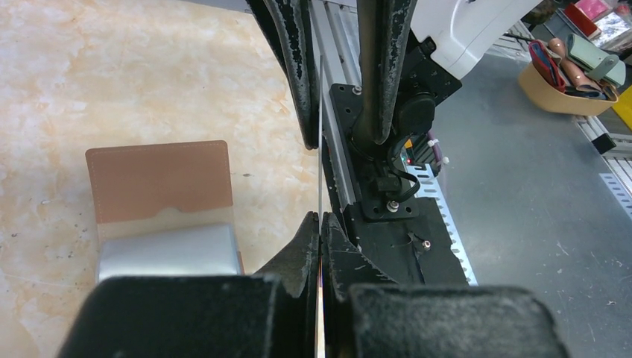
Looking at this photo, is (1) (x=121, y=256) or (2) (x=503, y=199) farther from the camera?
(2) (x=503, y=199)

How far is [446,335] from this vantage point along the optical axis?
0.03 metres

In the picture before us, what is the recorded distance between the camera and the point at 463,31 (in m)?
0.24

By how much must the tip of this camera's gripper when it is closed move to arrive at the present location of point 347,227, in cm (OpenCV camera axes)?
(2.8, 3.2, 19.1)

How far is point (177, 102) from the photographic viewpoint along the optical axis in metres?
0.35

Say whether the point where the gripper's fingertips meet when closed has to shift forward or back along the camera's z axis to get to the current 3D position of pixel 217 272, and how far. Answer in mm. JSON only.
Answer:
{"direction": "forward", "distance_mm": 104}

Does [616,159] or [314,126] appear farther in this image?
[616,159]

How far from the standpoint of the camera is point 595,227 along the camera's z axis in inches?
17.75

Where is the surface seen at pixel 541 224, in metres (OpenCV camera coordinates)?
(0.288, 0.059, 0.418)

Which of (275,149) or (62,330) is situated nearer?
(62,330)

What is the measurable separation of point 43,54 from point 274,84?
0.787 ft

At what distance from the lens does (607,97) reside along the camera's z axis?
0.57 meters

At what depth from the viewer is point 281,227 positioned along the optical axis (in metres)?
0.31

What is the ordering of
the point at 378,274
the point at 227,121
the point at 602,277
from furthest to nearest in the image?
1. the point at 602,277
2. the point at 227,121
3. the point at 378,274

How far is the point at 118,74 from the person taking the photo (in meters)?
0.34

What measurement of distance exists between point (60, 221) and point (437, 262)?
1.119 ft

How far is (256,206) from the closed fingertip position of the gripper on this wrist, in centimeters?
17.4

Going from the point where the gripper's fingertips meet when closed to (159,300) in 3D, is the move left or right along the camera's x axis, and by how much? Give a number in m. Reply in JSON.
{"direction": "left", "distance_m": 0.016}

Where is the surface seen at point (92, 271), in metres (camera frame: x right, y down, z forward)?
(-0.172, 0.069, 0.240)

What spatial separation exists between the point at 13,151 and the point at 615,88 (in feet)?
2.77

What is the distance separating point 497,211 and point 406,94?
0.23 metres

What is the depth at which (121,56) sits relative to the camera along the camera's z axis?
356 millimetres

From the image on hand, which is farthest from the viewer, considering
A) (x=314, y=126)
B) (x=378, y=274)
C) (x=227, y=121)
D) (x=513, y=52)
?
(x=513, y=52)

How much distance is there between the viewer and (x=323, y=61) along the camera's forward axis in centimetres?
46.4

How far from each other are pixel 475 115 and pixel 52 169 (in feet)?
1.76

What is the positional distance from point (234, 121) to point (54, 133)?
0.531ft

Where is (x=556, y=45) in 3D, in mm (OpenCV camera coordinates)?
(413, -234, 560)
